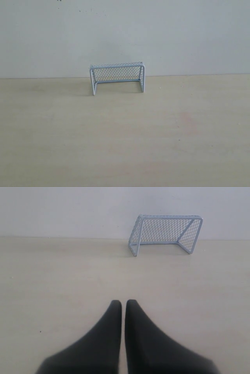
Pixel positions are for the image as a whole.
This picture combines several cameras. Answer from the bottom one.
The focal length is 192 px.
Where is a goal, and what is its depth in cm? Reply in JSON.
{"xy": [166, 233], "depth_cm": 67.8}
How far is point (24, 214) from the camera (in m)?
0.587
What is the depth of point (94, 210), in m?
0.618
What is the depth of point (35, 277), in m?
0.449
